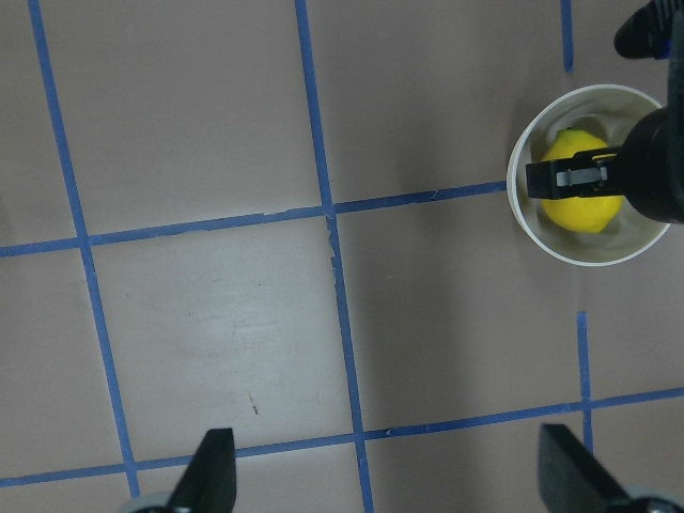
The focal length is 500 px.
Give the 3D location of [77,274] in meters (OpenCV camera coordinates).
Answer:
(-0.261, 0.015, 0.485)

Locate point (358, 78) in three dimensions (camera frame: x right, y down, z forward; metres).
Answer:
(0.013, -0.169, 0.464)

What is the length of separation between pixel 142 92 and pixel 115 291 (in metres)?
0.19

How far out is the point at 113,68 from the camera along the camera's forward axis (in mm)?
456

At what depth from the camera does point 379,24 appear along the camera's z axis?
457 millimetres

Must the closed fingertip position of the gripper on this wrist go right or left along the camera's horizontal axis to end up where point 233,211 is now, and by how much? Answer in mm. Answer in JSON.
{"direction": "left", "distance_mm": 120}

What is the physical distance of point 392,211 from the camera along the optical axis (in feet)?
1.59

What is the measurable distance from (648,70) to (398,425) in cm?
42.8

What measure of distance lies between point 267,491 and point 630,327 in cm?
41.5

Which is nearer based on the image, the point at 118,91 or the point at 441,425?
the point at 118,91

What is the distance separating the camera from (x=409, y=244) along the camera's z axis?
490 millimetres

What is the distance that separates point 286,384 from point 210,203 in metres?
0.20

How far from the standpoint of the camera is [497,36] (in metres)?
0.46

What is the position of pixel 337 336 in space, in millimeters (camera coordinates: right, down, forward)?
(-8, 79, 502)

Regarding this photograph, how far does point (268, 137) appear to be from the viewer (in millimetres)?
470

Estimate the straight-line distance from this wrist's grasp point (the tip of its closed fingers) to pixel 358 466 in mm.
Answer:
399

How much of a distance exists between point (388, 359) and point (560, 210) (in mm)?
218

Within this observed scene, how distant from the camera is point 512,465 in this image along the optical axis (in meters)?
0.53

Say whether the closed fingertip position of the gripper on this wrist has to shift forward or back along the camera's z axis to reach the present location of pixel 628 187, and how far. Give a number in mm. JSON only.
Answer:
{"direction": "forward", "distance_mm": 152}

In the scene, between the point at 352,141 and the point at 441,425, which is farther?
the point at 441,425

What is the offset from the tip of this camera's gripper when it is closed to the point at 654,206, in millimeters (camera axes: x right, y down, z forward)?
(175, -89, 139)

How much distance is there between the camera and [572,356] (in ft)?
1.68

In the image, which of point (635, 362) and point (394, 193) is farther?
point (635, 362)

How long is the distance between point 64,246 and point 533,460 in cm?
52.7

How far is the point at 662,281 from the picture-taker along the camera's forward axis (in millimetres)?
503
